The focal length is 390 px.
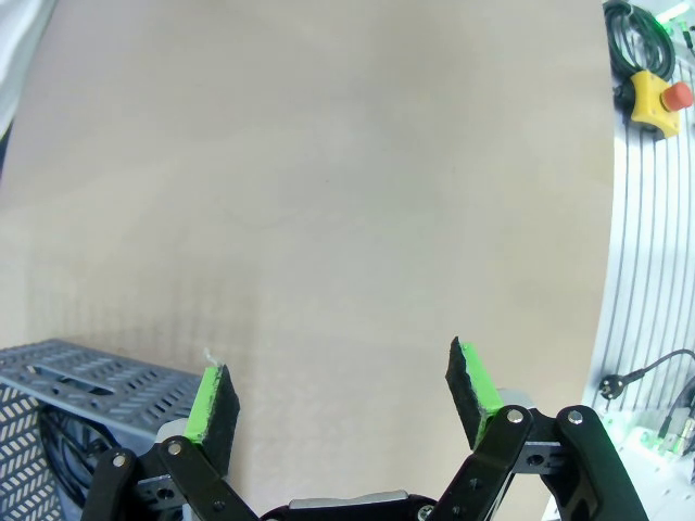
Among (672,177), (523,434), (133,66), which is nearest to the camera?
(523,434)

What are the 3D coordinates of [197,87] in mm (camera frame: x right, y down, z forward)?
(-126, -149, 289)

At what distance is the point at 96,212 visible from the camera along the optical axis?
29.1 cm

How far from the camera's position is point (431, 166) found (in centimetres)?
29.5

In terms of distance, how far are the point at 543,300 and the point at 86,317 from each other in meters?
0.40

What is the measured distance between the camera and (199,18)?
0.28 m

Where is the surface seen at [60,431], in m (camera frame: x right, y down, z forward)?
(-0.280, 0.161, 0.285)

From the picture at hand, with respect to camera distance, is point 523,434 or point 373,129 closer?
point 523,434

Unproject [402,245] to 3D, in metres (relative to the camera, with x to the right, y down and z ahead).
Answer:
(0.041, -0.015, 0.296)

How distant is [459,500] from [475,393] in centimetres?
4.4

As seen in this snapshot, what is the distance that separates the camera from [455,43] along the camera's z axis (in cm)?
29.1

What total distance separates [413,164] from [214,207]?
0.16 m

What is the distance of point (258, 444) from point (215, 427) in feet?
0.72

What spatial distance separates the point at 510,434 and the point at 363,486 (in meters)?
0.26

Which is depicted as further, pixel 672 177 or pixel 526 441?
pixel 672 177

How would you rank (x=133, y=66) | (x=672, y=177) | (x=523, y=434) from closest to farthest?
(x=523, y=434) → (x=133, y=66) → (x=672, y=177)

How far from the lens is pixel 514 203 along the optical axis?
11.69 inches

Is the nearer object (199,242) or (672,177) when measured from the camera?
(199,242)

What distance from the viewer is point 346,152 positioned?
0.29 meters

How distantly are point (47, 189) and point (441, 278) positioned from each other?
0.36 metres

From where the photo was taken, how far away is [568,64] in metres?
0.29

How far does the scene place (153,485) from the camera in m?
0.08

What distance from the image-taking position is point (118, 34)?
284mm
